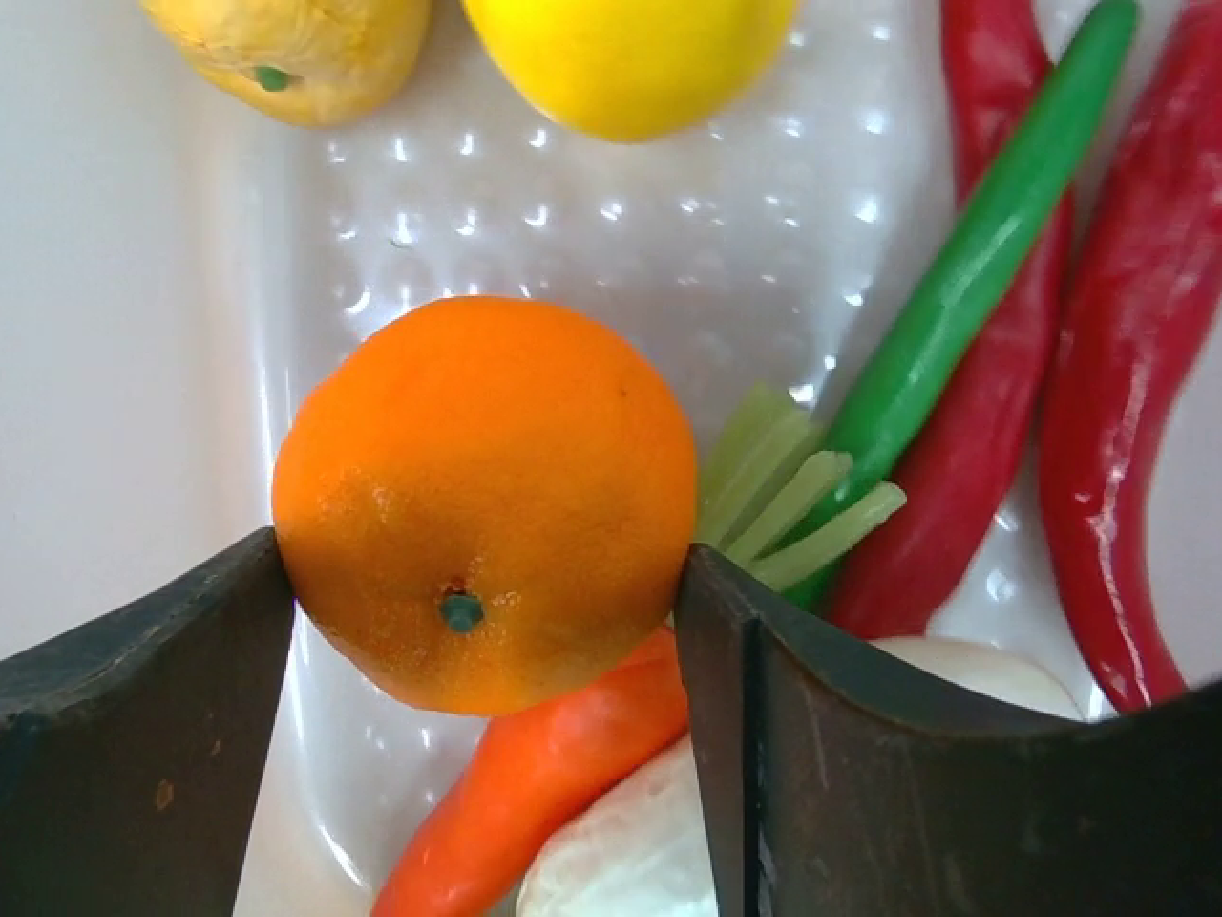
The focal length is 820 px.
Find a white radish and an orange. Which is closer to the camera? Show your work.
White radish: pixel (623, 864), depth ≈ 15.9 cm
Orange: pixel (482, 476), depth ≈ 11.7 cm
Depths: 11.7 < 15.9
Closer to the camera: orange
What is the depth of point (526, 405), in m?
0.119
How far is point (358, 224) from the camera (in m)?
0.200
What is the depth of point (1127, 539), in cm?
16.2
